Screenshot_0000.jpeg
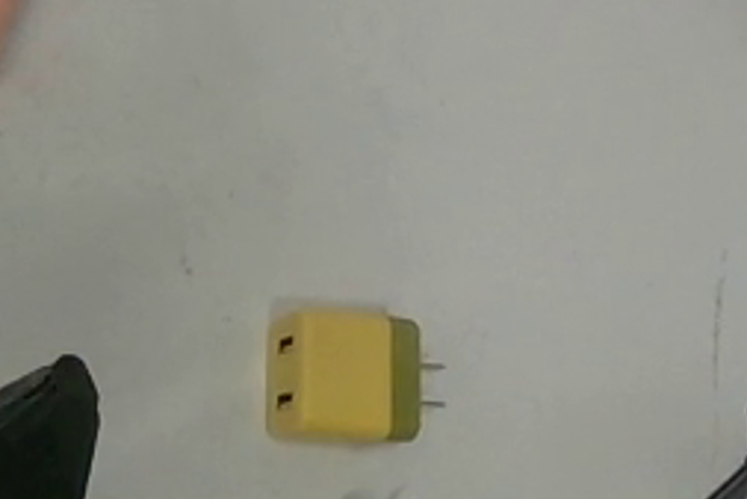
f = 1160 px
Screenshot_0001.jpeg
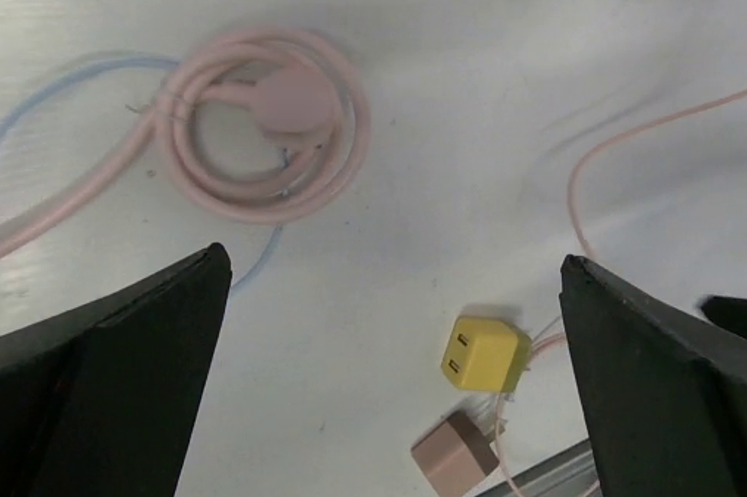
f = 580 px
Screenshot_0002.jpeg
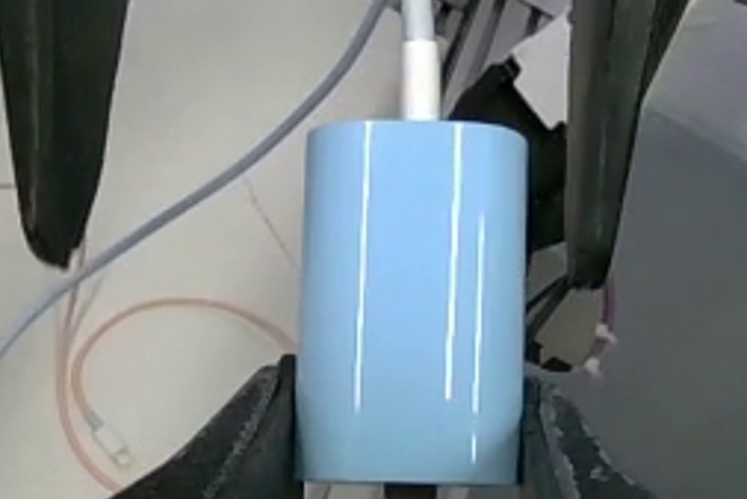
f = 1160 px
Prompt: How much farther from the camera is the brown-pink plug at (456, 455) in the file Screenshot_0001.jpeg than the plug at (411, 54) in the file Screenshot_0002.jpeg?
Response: 208 mm

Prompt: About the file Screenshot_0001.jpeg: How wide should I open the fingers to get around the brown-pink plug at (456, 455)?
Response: 45 mm

